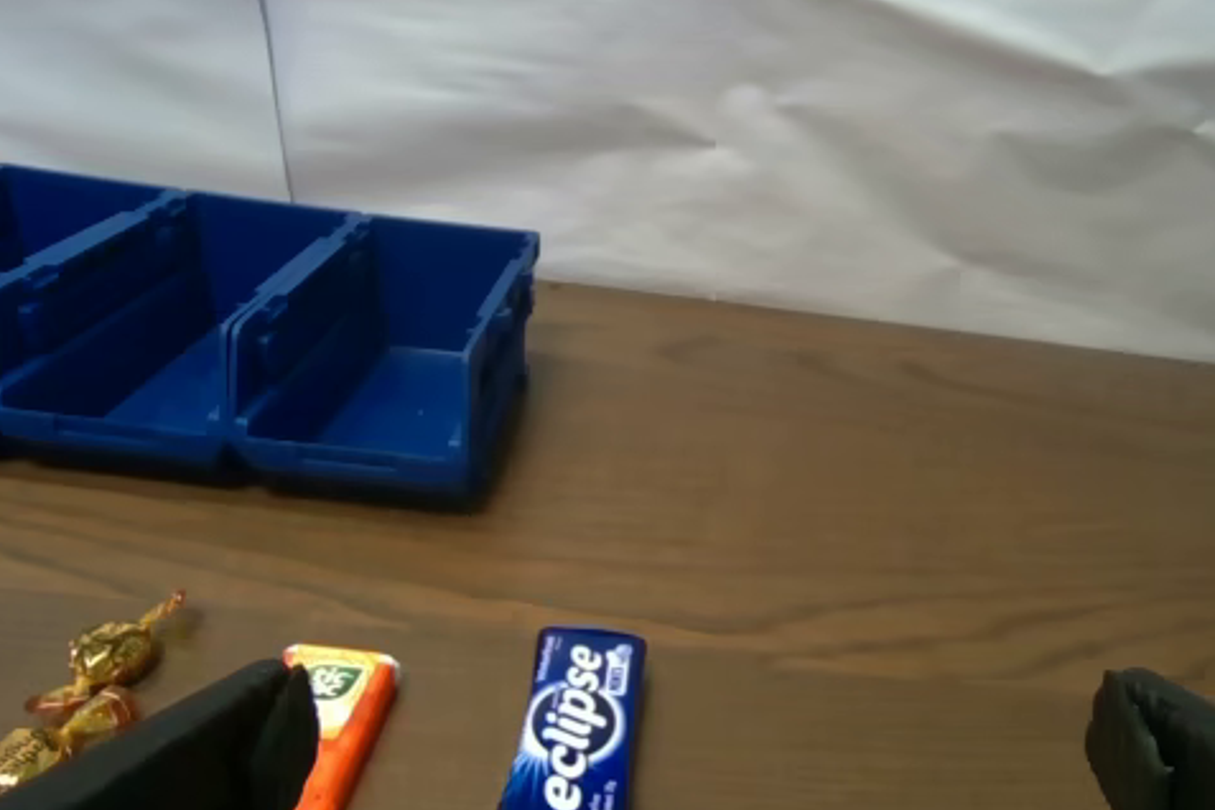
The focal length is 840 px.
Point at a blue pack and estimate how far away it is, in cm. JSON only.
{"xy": [566, 801], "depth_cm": 24.2}
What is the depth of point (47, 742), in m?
0.251
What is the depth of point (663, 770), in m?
0.281
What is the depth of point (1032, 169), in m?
0.573
